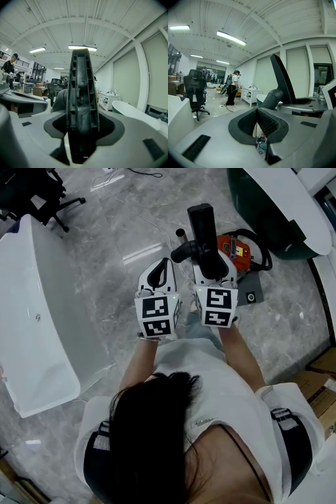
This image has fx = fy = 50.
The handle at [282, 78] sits 0.1 metres from the camera.
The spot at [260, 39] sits 1.6 metres from the camera.
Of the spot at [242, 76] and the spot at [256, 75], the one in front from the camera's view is the spot at [256, 75].
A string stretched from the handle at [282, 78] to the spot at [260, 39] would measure 2.4 metres.
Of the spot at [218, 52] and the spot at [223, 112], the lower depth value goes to the spot at [223, 112].
